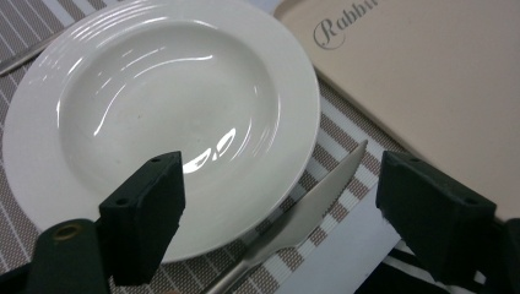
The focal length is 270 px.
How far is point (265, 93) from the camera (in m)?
0.20
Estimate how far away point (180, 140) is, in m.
0.20
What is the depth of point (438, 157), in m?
0.20
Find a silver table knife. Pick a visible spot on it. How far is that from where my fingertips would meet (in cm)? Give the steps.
Where the fingertips would meet: at (282, 164), depth: about 11.4 cm
Silver table knife: at (301, 212), depth: about 18.6 cm
Ahead = object depth - fingertip depth = 18.6 - 11.4 = 7.2 cm
Right of the fingertips: about 1.9 cm
Down from the fingertips: about 3.8 cm
Straight-line distance = sqrt(ahead^2 + right^2 + down^2) = sqrt(7.2^2 + 1.9^2 + 3.8^2) = 8.4 cm
